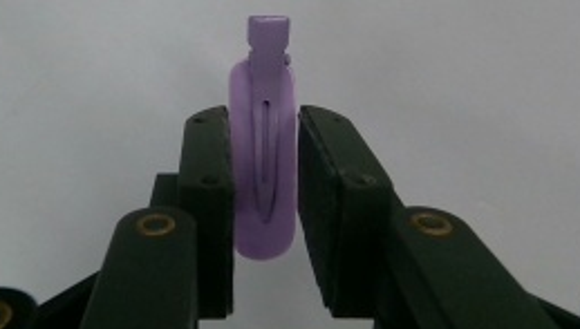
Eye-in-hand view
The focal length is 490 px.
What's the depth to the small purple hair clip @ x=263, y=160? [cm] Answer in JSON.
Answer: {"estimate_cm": 9.5}
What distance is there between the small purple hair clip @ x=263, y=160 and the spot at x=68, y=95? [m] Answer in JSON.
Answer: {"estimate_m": 0.086}
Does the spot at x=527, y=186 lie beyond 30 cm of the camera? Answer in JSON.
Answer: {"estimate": false}
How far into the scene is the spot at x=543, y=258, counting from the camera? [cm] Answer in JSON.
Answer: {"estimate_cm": 15.0}
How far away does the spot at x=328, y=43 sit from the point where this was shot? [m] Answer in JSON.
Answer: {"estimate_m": 0.150}
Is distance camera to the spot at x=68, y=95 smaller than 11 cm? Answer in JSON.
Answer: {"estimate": false}
